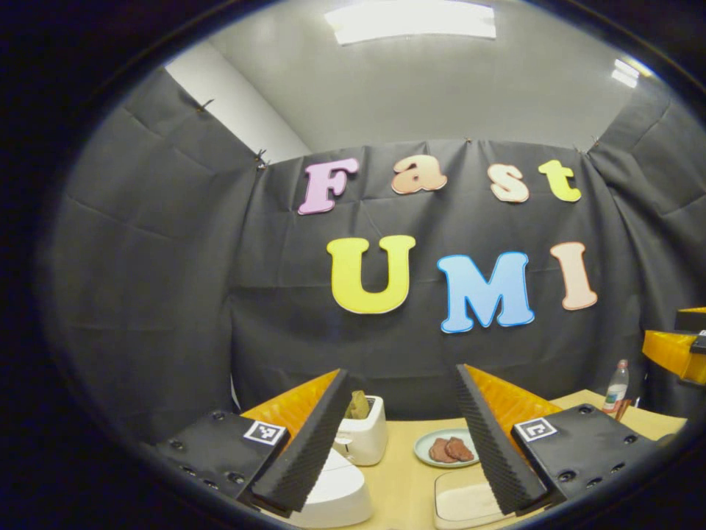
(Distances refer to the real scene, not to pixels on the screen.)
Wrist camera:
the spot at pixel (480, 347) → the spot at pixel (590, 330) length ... 45.2 centimeters
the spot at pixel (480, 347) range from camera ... 65.4 centimeters
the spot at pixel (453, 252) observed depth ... 79.8 centimeters
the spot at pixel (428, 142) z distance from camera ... 99.9 centimeters
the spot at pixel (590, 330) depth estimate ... 47.6 centimeters
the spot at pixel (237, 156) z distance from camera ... 119.9 centimeters
